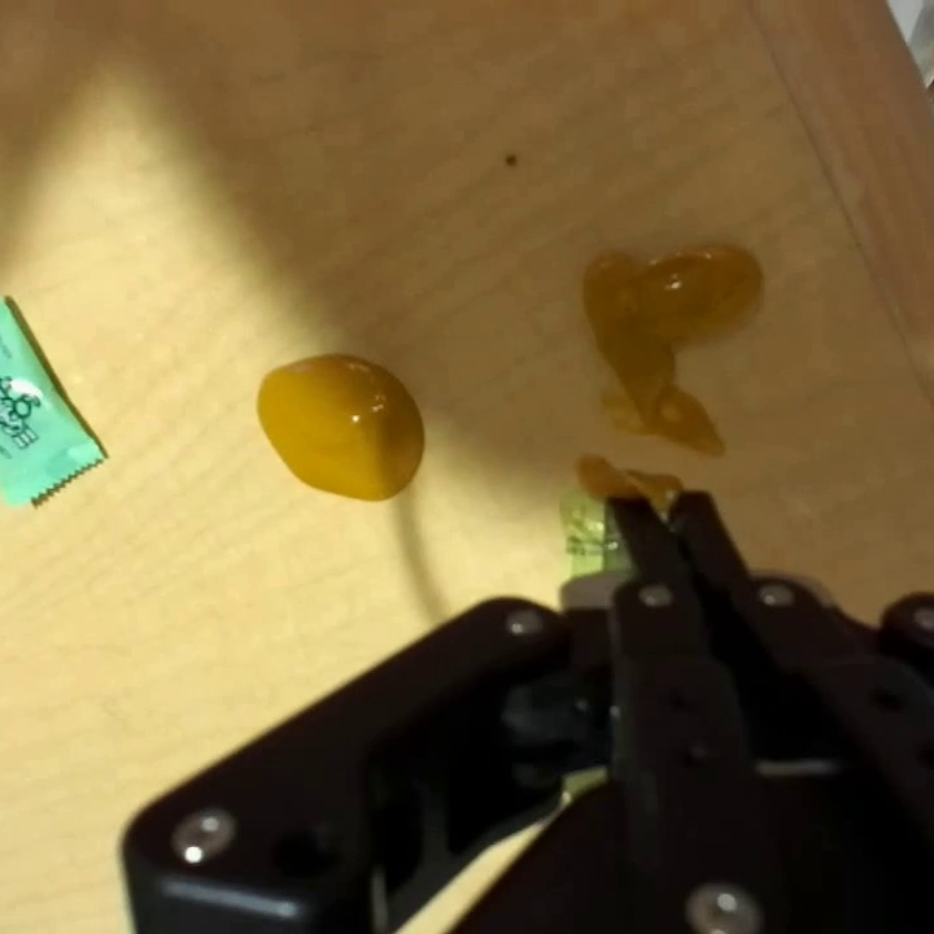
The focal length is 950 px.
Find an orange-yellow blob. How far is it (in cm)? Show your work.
Location: (343, 426)
Opposite edges: (324, 491), (357, 357)
Size in pixels = sqrt((357 - 324)^2 + (491 - 357)^2) = 138 px
Real size: about 3.8 cm
Distance = focal length * real size / size in pixels = 950 * 3.8 / 138 = 26.2 cm
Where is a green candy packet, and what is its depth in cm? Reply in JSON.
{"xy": [9, 398], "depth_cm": 28.2}
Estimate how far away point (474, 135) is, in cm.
22.7
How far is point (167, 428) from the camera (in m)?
0.278
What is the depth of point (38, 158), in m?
0.273
